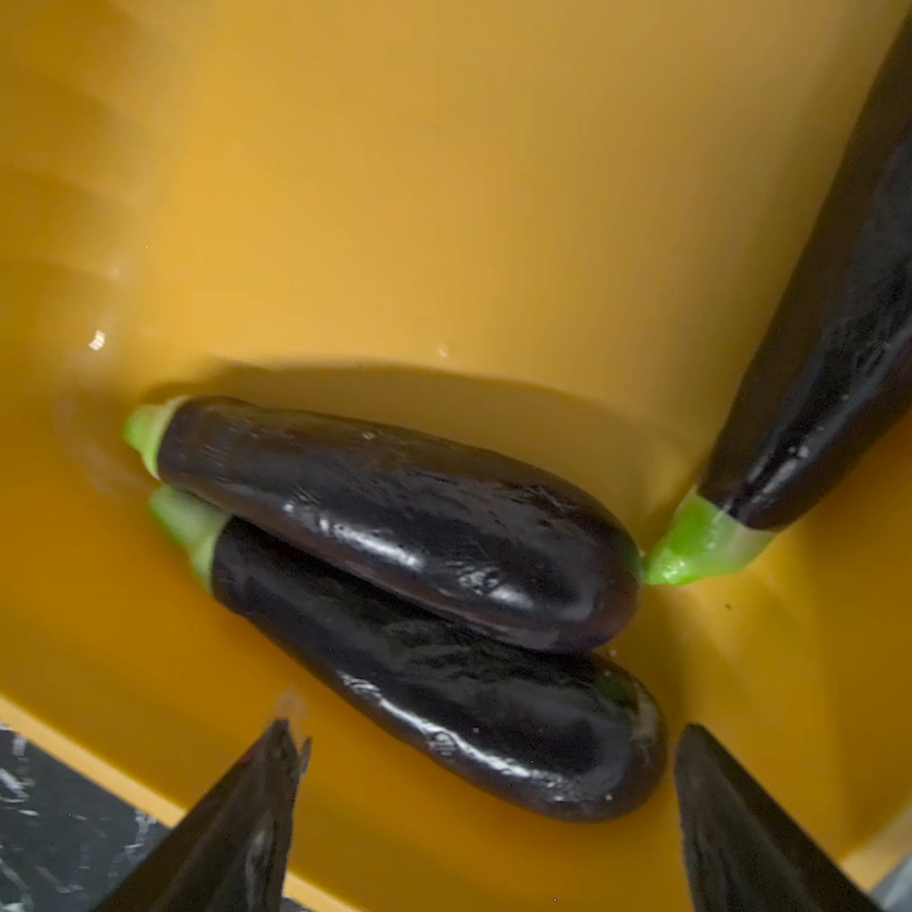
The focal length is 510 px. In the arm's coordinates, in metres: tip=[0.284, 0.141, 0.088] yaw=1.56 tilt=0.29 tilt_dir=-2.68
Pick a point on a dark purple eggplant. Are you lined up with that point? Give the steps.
Dark purple eggplant: pixel (546, 726)
Where the gripper would land: (509, 645)
Offset right in the picture ≈ 0.010 m
Offset up in the picture ≈ -0.015 m
Picture right, in the arm's axes = (cos(yaw), sin(yaw)) = (cos(1.56), sin(1.56)) = (0.011, 1.000)
Picture up, in the arm's axes = (-sin(yaw), cos(yaw)) = (-1.000, 0.011)
Move = offset right * picture right + offset up * picture up = 0.010 * (0.011, 1.000) + (-0.015) * (-1.000, 0.011) = (0.015, 0.010) m
Goal = tip + move = (0.284, 0.141) + (0.015, 0.010) = (0.299, 0.151) m
Length of the move = sqrt(0.015^2 + 0.010^2) = 0.018 m
Lined up (within 0.02 m)? 0.018 < 0.02, so yes
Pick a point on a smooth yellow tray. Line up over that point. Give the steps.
Smooth yellow tray: pixel (460, 220)
Where the gripper would land: (509, 645)
Offset right in the picture ≈ -0.018 m
Offset up in the picture ≈ 0.102 m
Picture right, in the arm's axes = (cos(yaw), sin(yaw)) = (cos(1.56), sin(1.56)) = (0.011, 1.000)
Picture up, in the arm's axes = (-sin(yaw), cos(yaw)) = (-1.000, 0.011)
Move = offset right * picture right + offset up * picture up = -0.018 * (0.011, 1.000) + 0.102 * (-1.000, 0.011) = (-0.102, -0.017) m
Goal = tip + move = (0.284, 0.141) + (-0.102, -0.017) = (0.182, 0.124) m
Length of the move = sqrt((-0.102)^2 + (-0.017)^2) = 0.103 m
Lined up to begin with (within 0.02 m)? 0.103 >= 0.02, so no
